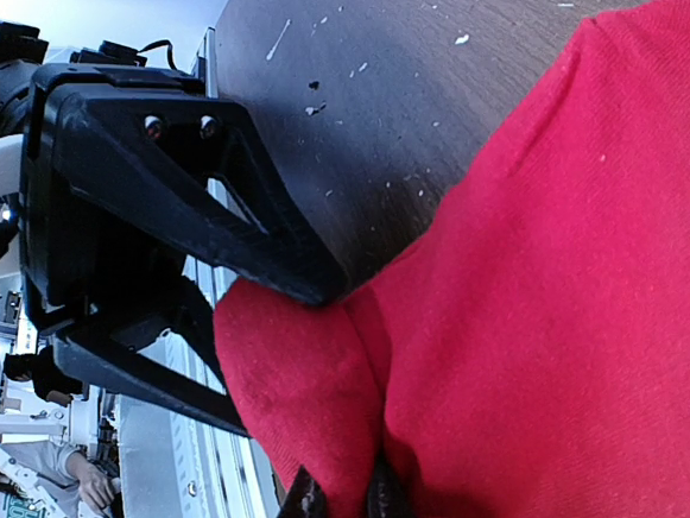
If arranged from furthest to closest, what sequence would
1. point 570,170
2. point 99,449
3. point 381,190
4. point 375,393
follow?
point 99,449 → point 381,190 → point 375,393 → point 570,170

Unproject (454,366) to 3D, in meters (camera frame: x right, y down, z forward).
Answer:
(0.022, 0.021, 0.077)

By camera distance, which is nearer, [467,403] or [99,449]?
[467,403]

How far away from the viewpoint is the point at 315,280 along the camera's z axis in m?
0.093

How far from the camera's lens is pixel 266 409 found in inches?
3.50

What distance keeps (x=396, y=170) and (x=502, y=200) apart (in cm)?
4.5

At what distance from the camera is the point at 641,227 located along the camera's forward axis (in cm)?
5.4

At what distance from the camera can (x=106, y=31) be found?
0.493 meters

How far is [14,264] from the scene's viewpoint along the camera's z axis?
120 millimetres

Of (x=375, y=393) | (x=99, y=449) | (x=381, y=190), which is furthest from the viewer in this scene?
(x=99, y=449)

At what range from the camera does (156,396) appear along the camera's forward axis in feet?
0.370

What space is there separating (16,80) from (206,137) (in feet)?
0.369

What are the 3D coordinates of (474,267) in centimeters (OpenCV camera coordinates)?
(2.6, 0.2, 7.8)

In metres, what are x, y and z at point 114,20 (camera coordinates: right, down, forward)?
(-0.359, -0.373, 0.485)

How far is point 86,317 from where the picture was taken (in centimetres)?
12.4

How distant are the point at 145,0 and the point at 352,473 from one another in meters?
0.673

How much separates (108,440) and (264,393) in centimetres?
87.3

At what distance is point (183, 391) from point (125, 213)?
61 millimetres

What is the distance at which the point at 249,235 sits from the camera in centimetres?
9.0

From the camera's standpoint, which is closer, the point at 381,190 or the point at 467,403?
the point at 467,403

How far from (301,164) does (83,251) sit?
0.312 feet

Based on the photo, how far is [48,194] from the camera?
0.088 m

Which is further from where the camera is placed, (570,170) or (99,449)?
(99,449)
